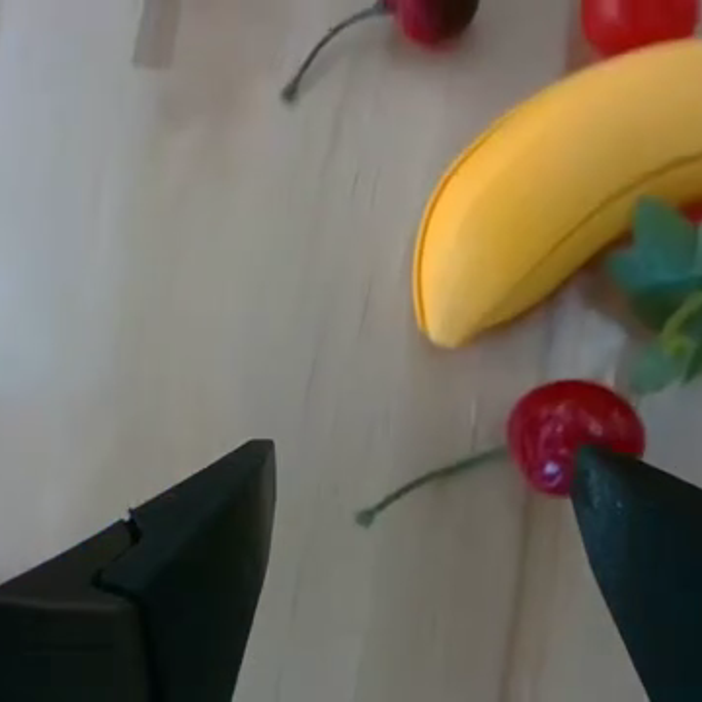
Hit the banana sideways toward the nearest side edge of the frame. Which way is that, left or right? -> right
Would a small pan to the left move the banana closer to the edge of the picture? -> yes
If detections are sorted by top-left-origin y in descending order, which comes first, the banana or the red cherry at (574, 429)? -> the red cherry
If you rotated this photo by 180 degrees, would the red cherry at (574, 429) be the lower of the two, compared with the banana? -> no
